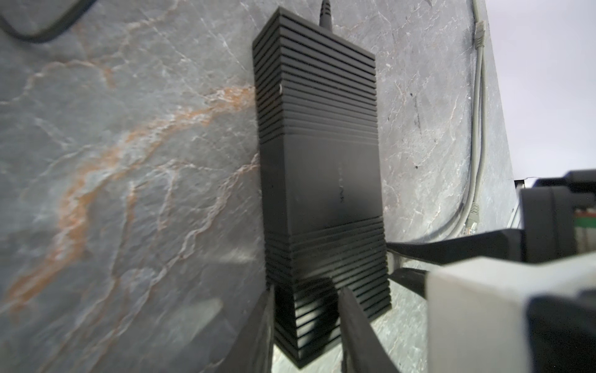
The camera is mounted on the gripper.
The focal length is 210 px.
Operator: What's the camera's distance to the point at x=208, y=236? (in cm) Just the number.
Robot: 9.2
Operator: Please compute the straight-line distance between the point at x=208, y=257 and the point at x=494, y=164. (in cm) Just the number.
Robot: 46.1
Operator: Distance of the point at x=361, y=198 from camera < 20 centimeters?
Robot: yes
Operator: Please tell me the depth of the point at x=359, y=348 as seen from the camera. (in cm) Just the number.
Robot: 6.7
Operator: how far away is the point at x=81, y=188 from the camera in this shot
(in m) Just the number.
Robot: 0.071
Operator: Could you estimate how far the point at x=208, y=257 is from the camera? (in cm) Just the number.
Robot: 9.2
